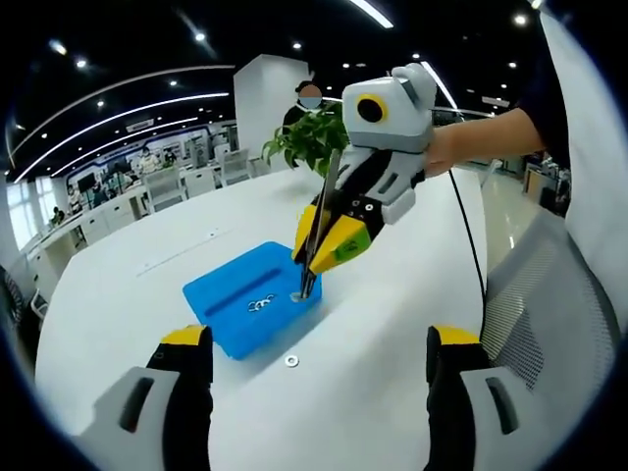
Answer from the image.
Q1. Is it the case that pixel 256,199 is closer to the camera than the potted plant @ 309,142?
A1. Nope

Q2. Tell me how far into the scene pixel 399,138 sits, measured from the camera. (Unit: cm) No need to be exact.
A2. Roughly 15 centimeters.

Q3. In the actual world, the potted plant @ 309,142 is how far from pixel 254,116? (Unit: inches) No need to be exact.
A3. About 120 inches apart.

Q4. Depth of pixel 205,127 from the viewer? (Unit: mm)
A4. Roughly 4602 millimeters from the viewpoint.

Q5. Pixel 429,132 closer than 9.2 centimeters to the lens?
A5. Nope

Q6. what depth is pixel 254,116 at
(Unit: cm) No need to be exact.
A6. It's roughly 294 centimeters from the lens.

